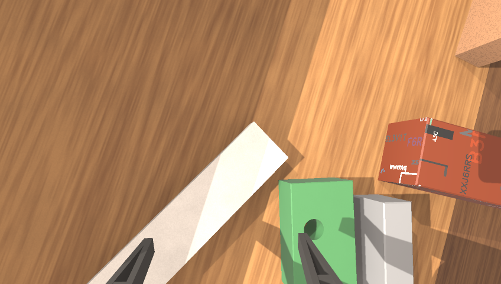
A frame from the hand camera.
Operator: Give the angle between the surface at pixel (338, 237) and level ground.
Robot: Approximately 0 degrees.
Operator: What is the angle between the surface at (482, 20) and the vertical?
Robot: Approximately 0 degrees.
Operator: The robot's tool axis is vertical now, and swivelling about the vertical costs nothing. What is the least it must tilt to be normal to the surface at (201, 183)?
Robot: Approximately 0 degrees.
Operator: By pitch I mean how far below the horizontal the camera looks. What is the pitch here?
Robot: Approximately 80 degrees.
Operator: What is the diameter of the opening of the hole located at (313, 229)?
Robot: Approximately 0.5 in.
